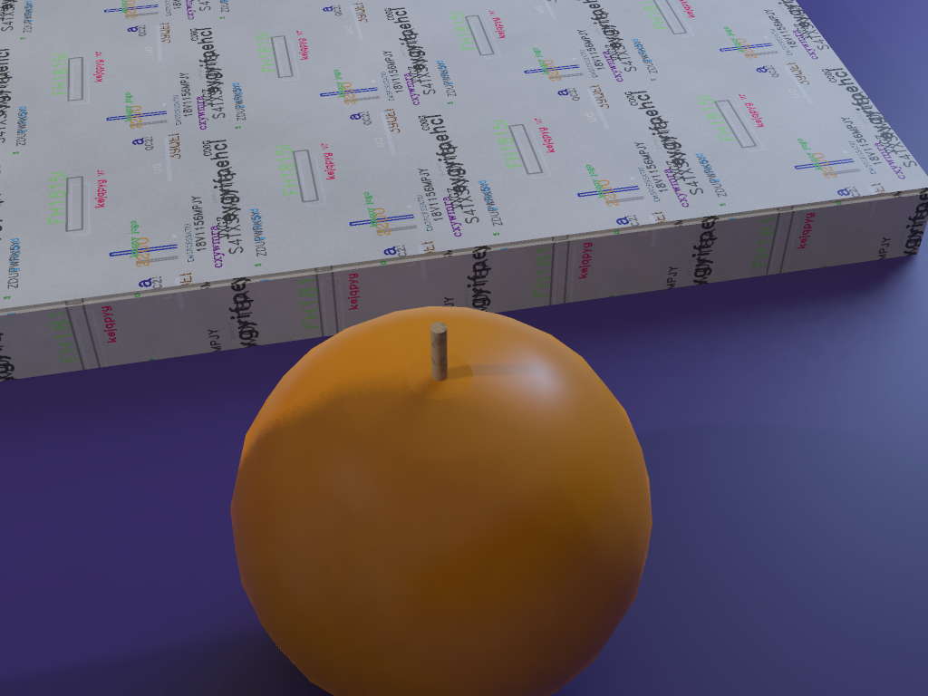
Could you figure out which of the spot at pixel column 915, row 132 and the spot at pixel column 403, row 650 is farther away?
the spot at pixel column 915, row 132
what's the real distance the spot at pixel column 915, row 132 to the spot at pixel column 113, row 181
21.3 cm
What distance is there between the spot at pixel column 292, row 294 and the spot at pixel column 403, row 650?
11.8 cm
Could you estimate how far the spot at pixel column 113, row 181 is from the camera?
31.9 cm
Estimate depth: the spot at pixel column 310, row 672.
21.5 cm
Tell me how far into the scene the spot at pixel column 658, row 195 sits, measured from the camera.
31.5 cm
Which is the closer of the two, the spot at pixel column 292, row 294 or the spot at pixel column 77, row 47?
the spot at pixel column 292, row 294
